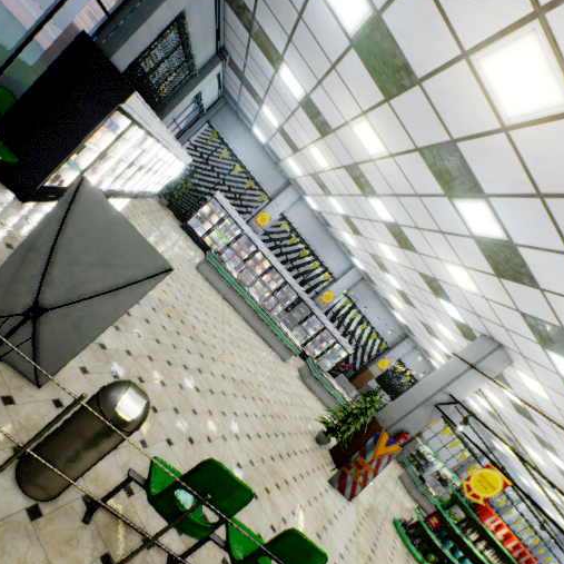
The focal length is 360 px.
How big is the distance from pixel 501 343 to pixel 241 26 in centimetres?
935

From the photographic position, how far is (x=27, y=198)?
501cm

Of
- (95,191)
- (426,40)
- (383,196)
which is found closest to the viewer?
(95,191)

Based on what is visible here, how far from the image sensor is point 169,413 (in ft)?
14.1

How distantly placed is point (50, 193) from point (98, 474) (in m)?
4.75

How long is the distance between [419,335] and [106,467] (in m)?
16.0

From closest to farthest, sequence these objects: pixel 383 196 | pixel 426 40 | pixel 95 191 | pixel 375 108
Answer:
pixel 95 191 < pixel 426 40 < pixel 375 108 < pixel 383 196

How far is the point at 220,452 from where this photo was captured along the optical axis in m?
4.66

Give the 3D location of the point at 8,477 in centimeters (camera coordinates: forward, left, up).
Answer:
(213, 182, -130)

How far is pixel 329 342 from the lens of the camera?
1809 centimetres

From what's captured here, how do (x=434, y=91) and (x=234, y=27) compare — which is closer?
(x=434, y=91)

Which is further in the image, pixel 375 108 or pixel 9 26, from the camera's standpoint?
pixel 9 26

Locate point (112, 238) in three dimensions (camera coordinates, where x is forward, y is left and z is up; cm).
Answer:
(245, 120, 30)

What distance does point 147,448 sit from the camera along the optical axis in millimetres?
3469

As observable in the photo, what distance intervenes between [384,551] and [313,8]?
397 inches

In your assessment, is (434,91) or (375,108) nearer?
(434,91)

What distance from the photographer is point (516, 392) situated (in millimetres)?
10483

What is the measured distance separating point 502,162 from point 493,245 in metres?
1.83

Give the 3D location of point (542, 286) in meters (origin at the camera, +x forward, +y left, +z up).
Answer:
(5.65, -3.84, -0.10)

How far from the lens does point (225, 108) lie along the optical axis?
15.8 m

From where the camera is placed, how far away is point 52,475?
2.14 m

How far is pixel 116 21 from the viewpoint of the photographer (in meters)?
5.69

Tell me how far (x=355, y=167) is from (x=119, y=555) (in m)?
8.24
